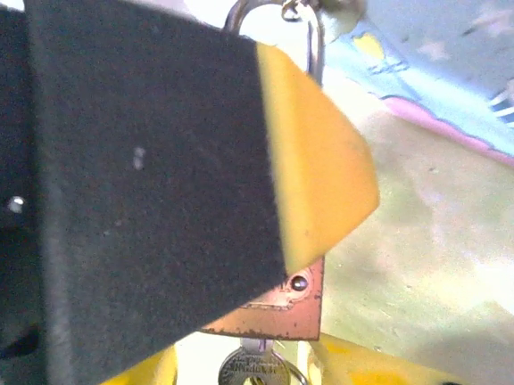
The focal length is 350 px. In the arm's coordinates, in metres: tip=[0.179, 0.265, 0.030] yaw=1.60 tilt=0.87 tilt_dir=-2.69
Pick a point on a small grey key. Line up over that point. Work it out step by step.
Small grey key: at (250, 379)
Spot straight below the gripper: (237, 350)
Gap right in the picture ≈ 0.008 m
Gap up in the picture ≈ -0.005 m
Picture right, in the arm's axes = (cos(yaw), sin(yaw)) = (cos(1.60), sin(1.60)) = (-0.029, 1.000)
Picture up, in the arm's axes = (-sin(yaw), cos(yaw)) = (-1.000, -0.029)
Move = gap right × picture right + gap up × picture up = 0.008 × (-0.029, 1.000) + (-0.005) × (-1.000, -0.029) = (0.005, 0.008) m
Goal = tip + move = (0.179, 0.265) + (0.005, 0.008) = (0.184, 0.273) m
Length of the move = √(0.005² + 0.008²) = 0.009 m
Lined up before the move (within 0.02 m)? 0.009 < 0.02, so yes
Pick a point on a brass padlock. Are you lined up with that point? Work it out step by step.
Brass padlock: at (294, 298)
Spot straight below the gripper: (237, 350)
Gap right in the picture ≈ 0.022 m
Gap up in the picture ≈ 0.010 m
Picture right, in the arm's axes = (cos(yaw), sin(yaw)) = (cos(1.60), sin(1.60)) = (-0.029, 1.000)
Picture up, in the arm's axes = (-sin(yaw), cos(yaw)) = (-1.000, -0.029)
Move = gap right × picture right + gap up × picture up = 0.022 × (-0.029, 1.000) + 0.010 × (-1.000, -0.029) = (-0.011, 0.022) m
Goal = tip + move = (0.179, 0.265) + (-0.011, 0.022) = (0.168, 0.287) m
Length of the move = √((-0.011)² + 0.022²) = 0.025 m
Lined up (within 0.02 m)? 0.025 ≥ 0.02, so no
